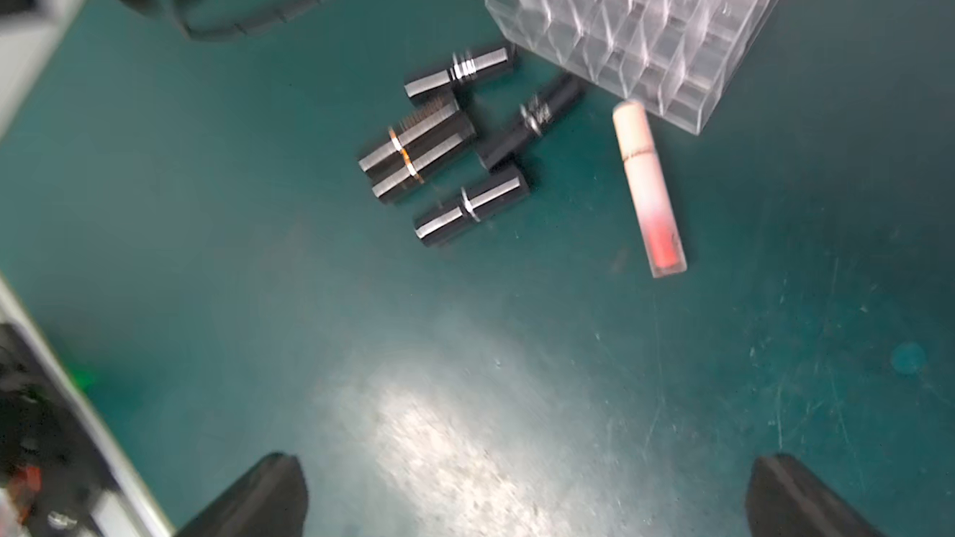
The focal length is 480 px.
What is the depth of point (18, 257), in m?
0.45
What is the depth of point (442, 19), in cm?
35.9
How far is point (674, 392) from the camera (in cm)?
25.7
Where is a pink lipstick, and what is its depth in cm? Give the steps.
Position in the image: (648, 183)
Endpoints: (625, 102), (671, 274)
Span in pixels = √((671 - 625)² + (274 - 102)²) = 178 px
Actual span ≈ 9.6 cm
Depth = focal length · actual span / span in pixels = 480 · 9.6 / 178 = 25.9 cm
